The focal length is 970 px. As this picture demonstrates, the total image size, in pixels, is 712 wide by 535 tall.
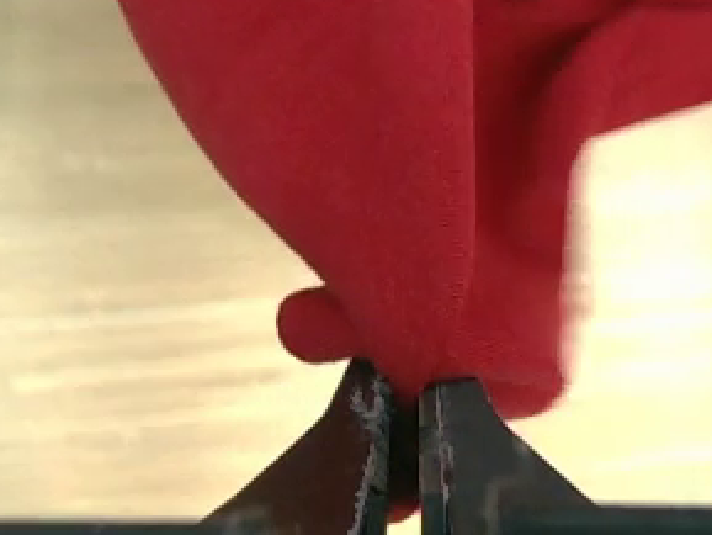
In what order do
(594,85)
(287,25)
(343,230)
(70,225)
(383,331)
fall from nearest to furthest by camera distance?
(383,331)
(343,230)
(287,25)
(594,85)
(70,225)

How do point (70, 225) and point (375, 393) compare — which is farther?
point (70, 225)

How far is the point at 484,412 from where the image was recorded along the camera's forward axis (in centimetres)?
11.2

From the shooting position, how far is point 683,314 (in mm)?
330

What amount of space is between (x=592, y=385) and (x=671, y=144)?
8.7 cm

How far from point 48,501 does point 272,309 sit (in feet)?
0.316

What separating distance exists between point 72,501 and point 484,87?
188mm

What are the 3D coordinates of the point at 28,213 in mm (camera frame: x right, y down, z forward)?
(-100, -17, 306)

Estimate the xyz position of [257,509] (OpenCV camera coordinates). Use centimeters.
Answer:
(-0.9, 2.1, 8.7)

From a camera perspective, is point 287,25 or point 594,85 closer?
point 287,25

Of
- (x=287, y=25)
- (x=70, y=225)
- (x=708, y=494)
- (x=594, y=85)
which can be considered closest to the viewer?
(x=287, y=25)

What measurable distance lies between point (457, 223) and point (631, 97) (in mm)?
148

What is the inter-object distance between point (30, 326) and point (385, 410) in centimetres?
22.3

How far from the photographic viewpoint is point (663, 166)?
0.319 m

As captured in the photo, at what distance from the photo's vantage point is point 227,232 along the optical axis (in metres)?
0.312

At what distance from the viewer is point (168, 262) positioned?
313 millimetres

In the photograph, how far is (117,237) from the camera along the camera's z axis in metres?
0.310

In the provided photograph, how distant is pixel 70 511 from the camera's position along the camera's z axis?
0.326 m

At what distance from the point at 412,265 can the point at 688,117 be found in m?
0.193

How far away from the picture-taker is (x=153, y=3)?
0.777ft

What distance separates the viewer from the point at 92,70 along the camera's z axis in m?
0.299

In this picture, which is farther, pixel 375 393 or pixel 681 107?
pixel 681 107

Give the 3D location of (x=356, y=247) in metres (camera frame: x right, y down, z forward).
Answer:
(0.000, -0.003, 0.168)
